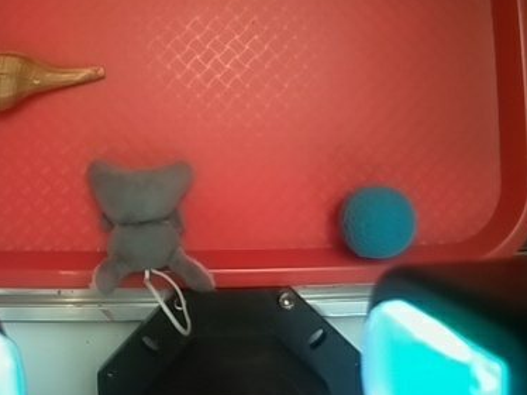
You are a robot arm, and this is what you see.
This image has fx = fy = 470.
Prompt: If you edit the photo so the blue ball and the shell trade places, would the blue ball then be on the right or left of the shell?
Response: left

Prompt: Is the pixel column number of the shell lower than that of the image's centre column?
Response: yes

Prompt: For someone behind the camera facing the same way, is the grey plush bunny on their right-hand side?
Response: no

Prompt: Suppose a sheet of paper hides the photo's right half. Would most of the blue ball be hidden?
Response: yes

